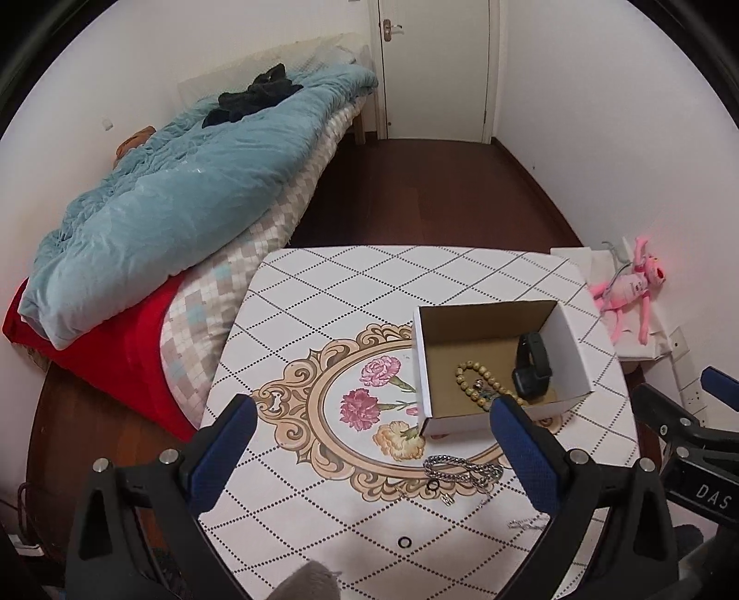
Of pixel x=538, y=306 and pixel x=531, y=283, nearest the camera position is pixel x=538, y=306.
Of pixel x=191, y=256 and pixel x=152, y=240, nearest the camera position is pixel x=152, y=240.
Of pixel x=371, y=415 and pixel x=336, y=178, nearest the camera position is pixel x=371, y=415.
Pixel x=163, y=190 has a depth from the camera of 33.5 cm.
